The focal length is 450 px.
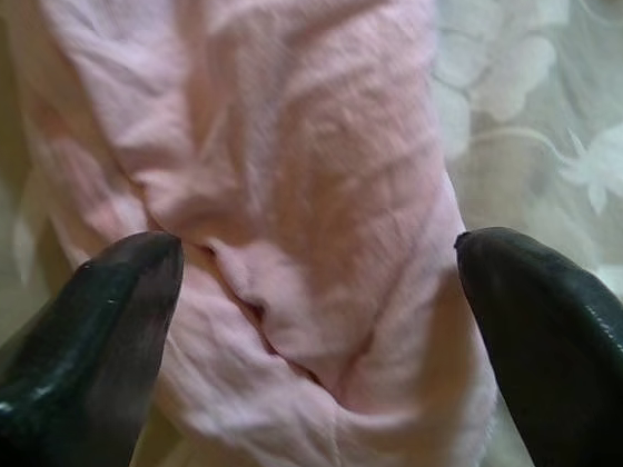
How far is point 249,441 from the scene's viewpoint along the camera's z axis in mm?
102

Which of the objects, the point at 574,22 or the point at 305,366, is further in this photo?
the point at 574,22

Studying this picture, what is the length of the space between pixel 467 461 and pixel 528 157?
0.299 ft

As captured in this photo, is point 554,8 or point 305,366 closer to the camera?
point 305,366

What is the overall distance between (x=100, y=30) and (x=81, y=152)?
1.22 inches

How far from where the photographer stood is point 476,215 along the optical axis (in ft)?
0.44

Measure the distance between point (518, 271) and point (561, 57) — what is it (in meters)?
0.11

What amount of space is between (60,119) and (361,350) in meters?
0.10

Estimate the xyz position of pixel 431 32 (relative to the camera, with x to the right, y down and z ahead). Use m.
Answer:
(0.028, -0.047, 0.103)

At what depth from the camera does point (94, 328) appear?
6.1 cm

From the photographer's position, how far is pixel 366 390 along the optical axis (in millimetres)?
100

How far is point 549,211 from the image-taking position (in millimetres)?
134

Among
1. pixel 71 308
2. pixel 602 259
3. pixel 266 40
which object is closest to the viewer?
pixel 71 308

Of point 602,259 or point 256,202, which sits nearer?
point 256,202

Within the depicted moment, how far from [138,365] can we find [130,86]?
7.1 cm

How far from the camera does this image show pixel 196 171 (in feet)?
0.36

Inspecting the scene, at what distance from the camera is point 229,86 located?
0.332 feet

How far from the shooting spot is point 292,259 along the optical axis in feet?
0.34

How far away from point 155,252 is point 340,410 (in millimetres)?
54

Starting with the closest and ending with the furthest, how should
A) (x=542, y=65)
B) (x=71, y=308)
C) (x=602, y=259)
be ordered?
(x=71, y=308) → (x=602, y=259) → (x=542, y=65)

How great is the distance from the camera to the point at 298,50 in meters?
0.10

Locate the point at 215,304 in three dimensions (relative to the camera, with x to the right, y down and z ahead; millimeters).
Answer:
(-24, 17, 108)

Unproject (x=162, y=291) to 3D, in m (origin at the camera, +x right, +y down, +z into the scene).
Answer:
(-0.029, 0.011, 0.087)
